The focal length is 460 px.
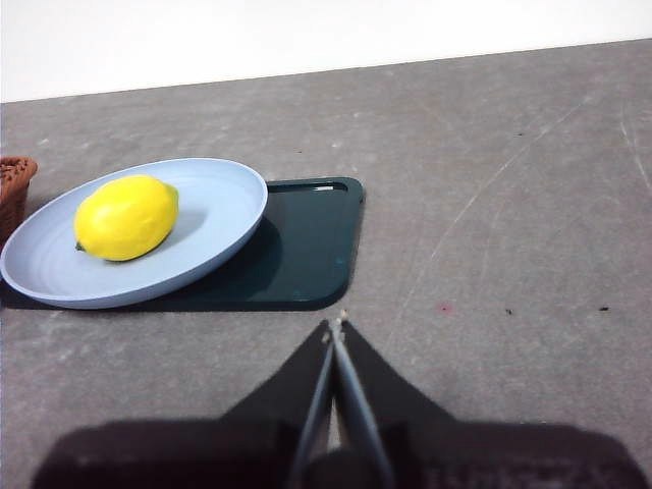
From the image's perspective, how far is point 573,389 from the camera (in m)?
0.230

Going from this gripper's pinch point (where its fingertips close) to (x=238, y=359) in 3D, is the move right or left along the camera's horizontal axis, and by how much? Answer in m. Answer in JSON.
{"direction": "left", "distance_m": 0.058}

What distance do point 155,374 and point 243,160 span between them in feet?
0.920

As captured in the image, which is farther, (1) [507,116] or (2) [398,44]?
(2) [398,44]

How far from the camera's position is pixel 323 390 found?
0.098m

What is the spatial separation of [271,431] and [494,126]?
18.99 inches

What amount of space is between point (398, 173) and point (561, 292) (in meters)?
0.192

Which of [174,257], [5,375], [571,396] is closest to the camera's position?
[571,396]

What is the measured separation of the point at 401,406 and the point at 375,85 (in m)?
0.609

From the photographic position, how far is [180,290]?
1.059ft

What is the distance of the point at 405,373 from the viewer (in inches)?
9.86

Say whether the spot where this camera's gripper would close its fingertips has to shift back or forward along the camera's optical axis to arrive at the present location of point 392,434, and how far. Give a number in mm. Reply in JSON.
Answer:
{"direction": "back", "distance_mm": 57}

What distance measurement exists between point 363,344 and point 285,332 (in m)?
0.181

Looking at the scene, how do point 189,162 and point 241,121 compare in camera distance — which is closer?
point 189,162

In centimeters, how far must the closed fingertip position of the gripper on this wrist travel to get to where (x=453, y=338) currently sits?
15.9

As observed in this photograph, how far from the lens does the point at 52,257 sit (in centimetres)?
36.1

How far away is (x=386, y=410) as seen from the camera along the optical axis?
3.24 inches

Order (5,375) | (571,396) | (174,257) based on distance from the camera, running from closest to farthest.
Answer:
(571,396) < (5,375) < (174,257)

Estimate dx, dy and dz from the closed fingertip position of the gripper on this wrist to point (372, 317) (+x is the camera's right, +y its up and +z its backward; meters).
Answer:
(0.023, -0.017, -0.164)

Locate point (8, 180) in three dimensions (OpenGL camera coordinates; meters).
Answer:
(-0.265, 0.051, -0.375)

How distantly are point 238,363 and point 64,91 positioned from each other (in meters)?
0.742

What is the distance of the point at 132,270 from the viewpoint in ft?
1.127

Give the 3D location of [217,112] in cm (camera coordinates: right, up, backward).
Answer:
(-16.0, 17.9, -63.0)

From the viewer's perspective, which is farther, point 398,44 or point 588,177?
point 398,44

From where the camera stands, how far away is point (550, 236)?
0.326 metres

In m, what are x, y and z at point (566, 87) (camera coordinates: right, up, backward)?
(0.273, 0.183, -0.541)

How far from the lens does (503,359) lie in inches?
9.81
